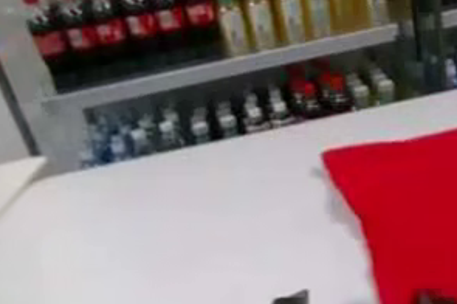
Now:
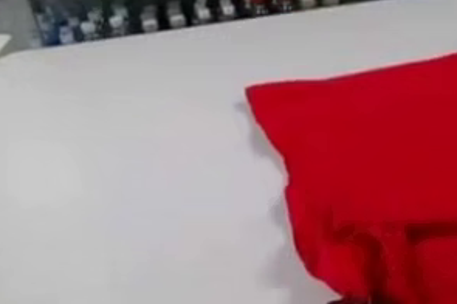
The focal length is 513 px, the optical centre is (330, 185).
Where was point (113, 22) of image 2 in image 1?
[164, 127]
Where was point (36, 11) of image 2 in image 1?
[89, 122]
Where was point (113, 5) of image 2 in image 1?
[164, 110]
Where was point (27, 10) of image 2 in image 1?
[80, 121]
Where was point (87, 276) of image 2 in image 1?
out of view
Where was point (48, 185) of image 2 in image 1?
out of view
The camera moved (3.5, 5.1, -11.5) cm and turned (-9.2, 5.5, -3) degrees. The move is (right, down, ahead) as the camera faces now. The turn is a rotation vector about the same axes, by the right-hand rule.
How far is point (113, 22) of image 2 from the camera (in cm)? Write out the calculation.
Same point in image 1: (164, 127)
Lens distortion: small
Without the rotation = (164, 127) rotated by (9.2, -5.5, 3) degrees = (107, 27)
Parallax in x = 107 - 113 = -6 px, too small to triangulate
Depth ≈ 134.3 cm
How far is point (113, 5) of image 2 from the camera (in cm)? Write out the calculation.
Same point in image 1: (164, 110)
Lens distortion: small
Without the rotation = (164, 110) rotated by (9.2, -5.5, 3) degrees = (106, 8)
Parallax in x = 106 - 113 = -7 px, too small to triangulate
Depth ≈ 145.3 cm
